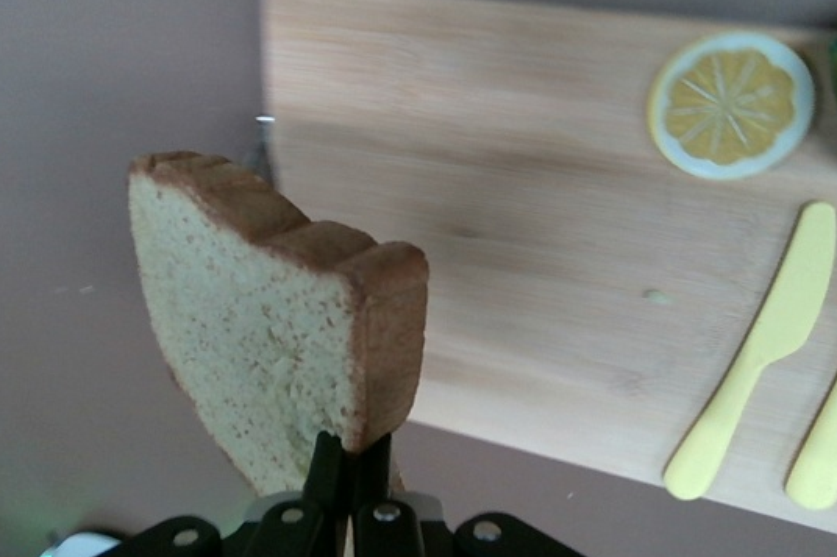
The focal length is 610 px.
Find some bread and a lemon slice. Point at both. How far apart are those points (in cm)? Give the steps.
Bread: pixel (289, 319), depth: about 15.2 cm
Lemon slice: pixel (733, 95), depth: about 23.4 cm
Difference in the image plane: about 17.6 cm
Depth difference = 23.4 - 15.2 = 8.2 cm
Straight-line distance = sqrt(difference in the image plane^2 + depth difference^2) = sqrt(17.6^2 + 8.2^2) = 19.4 cm
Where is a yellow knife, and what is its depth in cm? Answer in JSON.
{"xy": [789, 311], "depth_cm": 26.5}
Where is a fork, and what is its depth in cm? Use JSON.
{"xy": [820, 473], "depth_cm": 29.2}
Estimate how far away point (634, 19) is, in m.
0.237
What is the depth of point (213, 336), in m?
0.188
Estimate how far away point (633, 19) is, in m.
0.237
